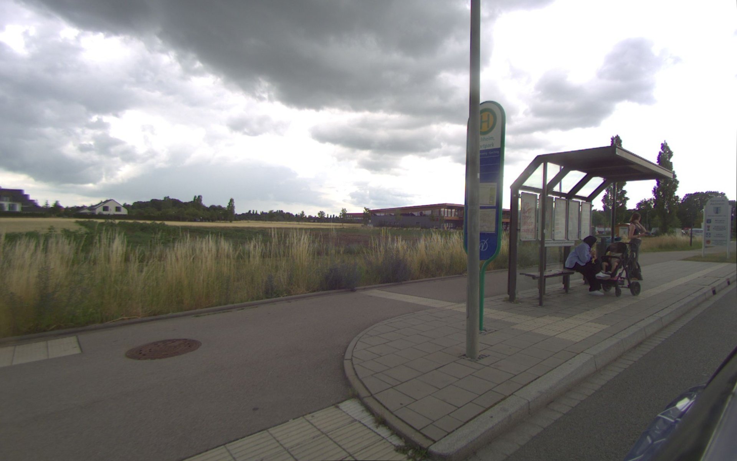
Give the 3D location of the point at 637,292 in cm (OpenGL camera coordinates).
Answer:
(560, -129, -779)

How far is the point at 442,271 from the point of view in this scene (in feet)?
35.2

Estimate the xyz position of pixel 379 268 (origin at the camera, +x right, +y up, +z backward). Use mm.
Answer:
(396, -1021, -9498)

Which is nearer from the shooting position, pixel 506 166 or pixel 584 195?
pixel 506 166

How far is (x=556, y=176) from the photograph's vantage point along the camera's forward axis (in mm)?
7736

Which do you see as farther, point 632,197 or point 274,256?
point 632,197

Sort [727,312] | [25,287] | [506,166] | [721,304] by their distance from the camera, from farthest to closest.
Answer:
1. [721,304]
2. [727,312]
3. [25,287]
4. [506,166]

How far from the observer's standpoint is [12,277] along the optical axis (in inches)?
207

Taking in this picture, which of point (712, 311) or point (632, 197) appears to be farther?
point (632, 197)

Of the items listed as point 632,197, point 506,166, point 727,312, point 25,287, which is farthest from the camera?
point 632,197

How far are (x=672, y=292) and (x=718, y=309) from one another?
0.83m

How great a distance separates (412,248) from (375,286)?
2.11 meters

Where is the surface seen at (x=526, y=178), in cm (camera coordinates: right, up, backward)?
(299, 85, -699)

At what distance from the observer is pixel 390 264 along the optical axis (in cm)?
934

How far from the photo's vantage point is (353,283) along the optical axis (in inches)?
322

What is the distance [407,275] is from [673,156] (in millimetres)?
71965

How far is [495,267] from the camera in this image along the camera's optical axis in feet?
41.0

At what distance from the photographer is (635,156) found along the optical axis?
6.40 meters

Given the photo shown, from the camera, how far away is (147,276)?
6.54 m

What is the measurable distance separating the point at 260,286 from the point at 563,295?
6.05 meters

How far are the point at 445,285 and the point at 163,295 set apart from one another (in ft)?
19.2

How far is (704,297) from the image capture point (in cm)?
794

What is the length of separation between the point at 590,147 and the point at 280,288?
614 cm
